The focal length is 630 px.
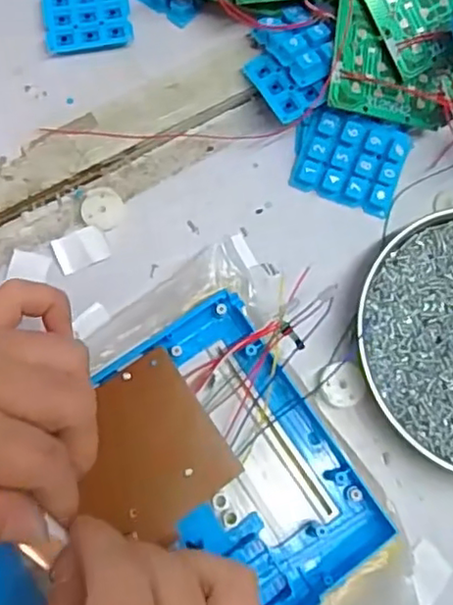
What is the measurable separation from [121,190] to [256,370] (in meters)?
0.132

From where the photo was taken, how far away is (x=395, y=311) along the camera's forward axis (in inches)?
13.39

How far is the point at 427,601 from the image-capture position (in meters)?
0.321

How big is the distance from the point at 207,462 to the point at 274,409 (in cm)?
3.9

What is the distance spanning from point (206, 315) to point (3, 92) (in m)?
0.181

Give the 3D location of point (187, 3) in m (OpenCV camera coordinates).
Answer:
(-0.023, -0.182, 0.363)

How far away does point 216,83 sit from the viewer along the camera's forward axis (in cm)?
36.0

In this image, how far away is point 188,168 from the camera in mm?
358

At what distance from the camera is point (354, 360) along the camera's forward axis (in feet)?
1.113

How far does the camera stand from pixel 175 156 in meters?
0.362

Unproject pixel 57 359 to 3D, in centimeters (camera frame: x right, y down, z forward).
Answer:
(-6.9, 2.1, 26.2)

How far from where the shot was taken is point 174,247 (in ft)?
1.146

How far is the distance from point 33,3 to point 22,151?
0.323 feet

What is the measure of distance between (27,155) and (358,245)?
192 millimetres

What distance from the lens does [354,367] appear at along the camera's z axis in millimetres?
338

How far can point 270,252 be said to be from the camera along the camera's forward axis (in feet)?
1.167

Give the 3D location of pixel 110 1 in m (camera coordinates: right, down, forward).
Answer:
(-0.070, -0.183, 0.362)

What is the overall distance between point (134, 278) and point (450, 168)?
196mm
